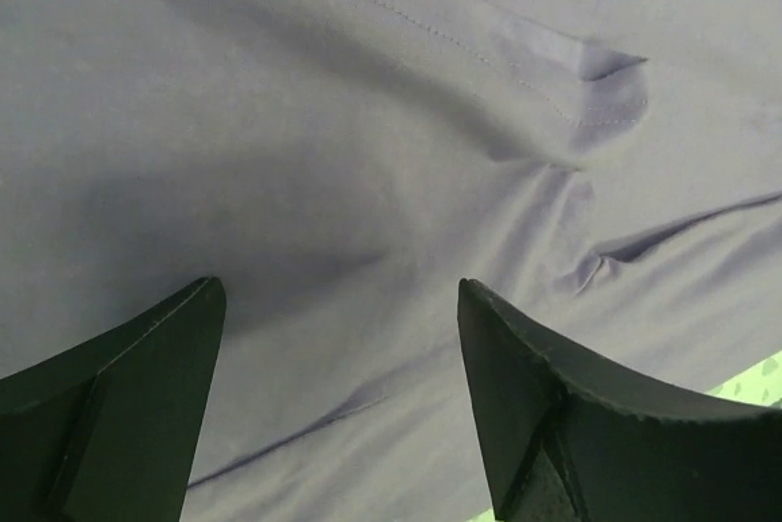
1. How much does the wrist need to advance for the fingertips to be even with the fabric at (341,96)?
4.2 centimetres
2. Are the gripper and the fabric at (341,96) aligned to within 2.1 centimetres? Yes or no?
no
